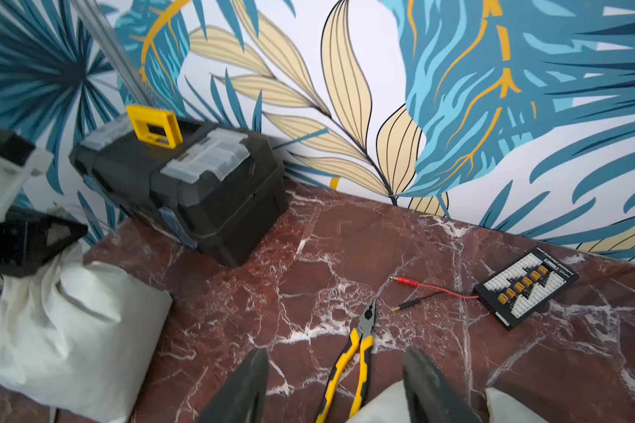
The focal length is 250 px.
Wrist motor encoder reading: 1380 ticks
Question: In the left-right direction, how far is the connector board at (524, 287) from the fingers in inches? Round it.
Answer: 11 inches to the right

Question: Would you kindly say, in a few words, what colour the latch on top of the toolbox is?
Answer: Bright yellow

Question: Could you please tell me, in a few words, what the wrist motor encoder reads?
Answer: 1380 ticks

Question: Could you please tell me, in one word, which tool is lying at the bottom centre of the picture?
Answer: Pliers

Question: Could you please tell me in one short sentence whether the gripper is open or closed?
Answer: The gripper is open.

